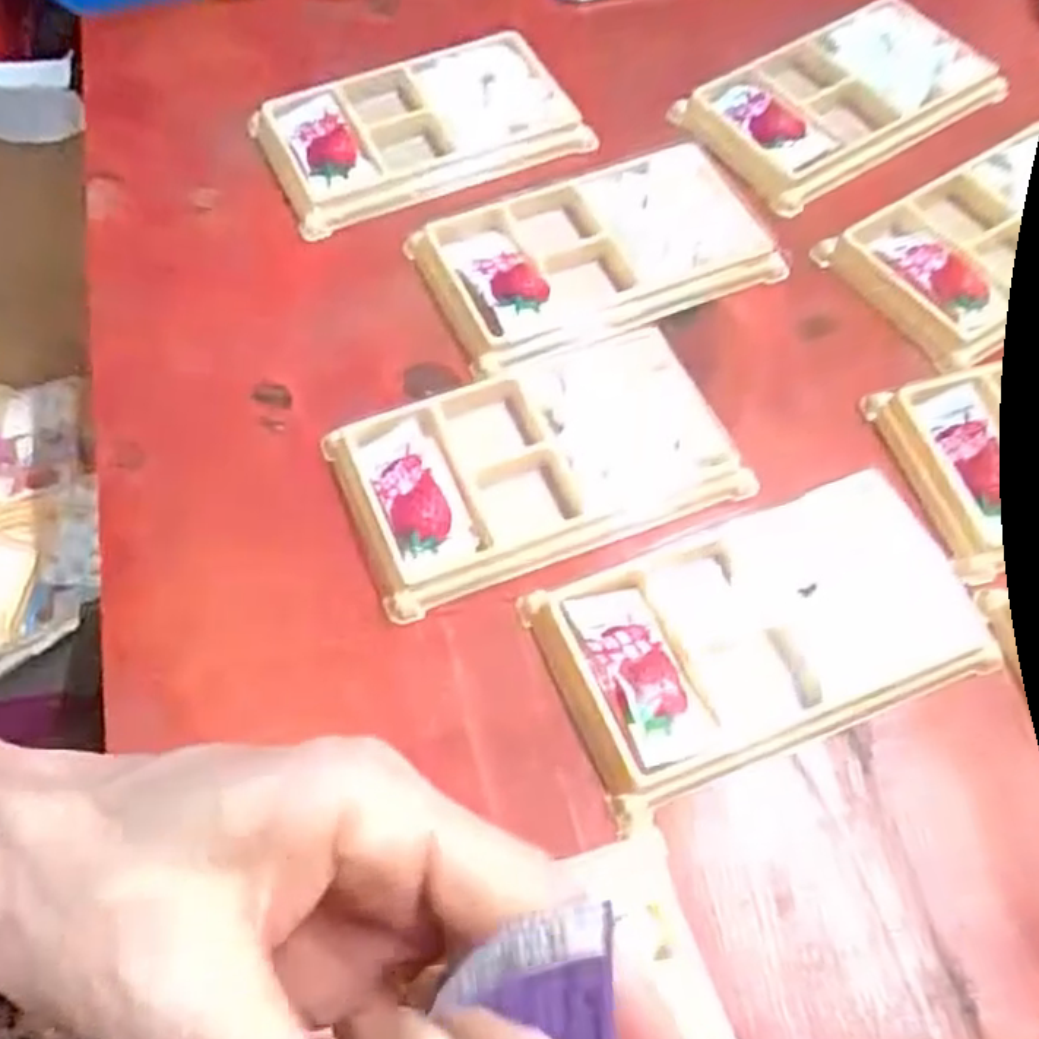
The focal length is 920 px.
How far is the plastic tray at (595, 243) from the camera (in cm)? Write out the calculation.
Edge pixels: (436, 306), (747, 207)
Actual span ~ 13.3 cm
Apparent span = sqrt((747 - 436)**2 + (306 - 207)**2) = 326 px
Distance = focal length * actual span / apparent span = 920 * 13.3 / 326 = 37.5 cm
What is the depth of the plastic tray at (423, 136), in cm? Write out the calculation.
Edge pixels: (274, 178), (558, 83)
Actual span ~ 13.4 cm
Apparent span = sqrt((558 - 274)**2 + (178 - 83)**2) = 299 px
Distance = focal length * actual span / apparent span = 920 * 13.4 / 299 = 41.2 cm
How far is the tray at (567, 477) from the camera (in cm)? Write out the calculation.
Edge pixels: (355, 532), (707, 403)
Actual span ~ 13.4 cm
Apparent span = sqrt((707 - 355)**2 + (532 - 403)**2) = 375 px
Distance = focal length * actual span / apparent span = 920 * 13.4 / 375 = 32.9 cm
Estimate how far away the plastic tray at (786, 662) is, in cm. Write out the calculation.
Edge pixels: (565, 711), (947, 559)
Actual span ~ 13.4 cm
Apparent span = sqrt((947 - 565)**2 + (711 - 559)**2) = 411 px
Distance = focal length * actual span / apparent span = 920 * 13.4 / 411 = 30.0 cm
